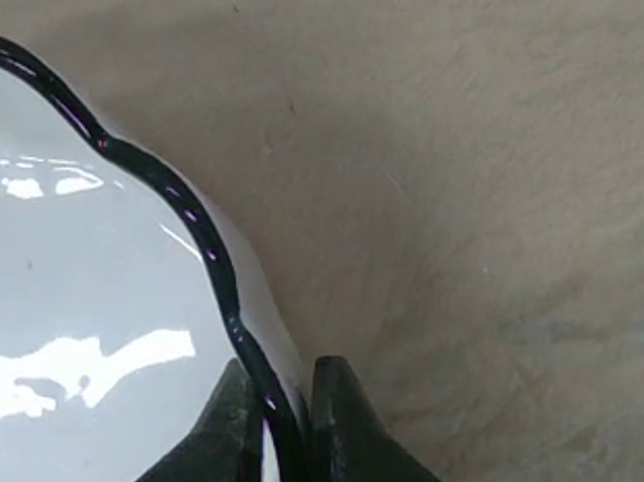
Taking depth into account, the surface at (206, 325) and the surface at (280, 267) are 0.018m apart.
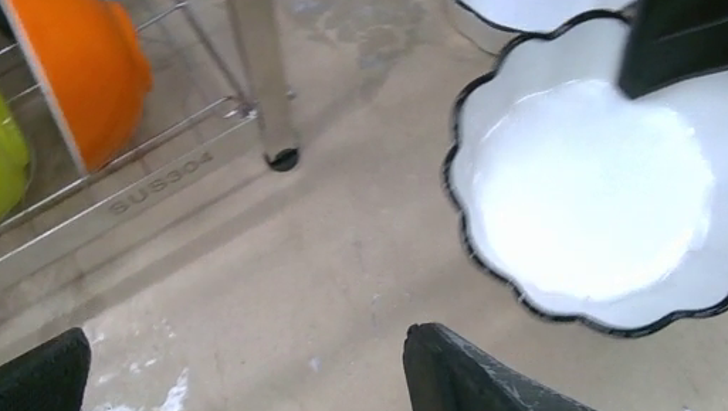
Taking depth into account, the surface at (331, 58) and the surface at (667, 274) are 0.262m apart.
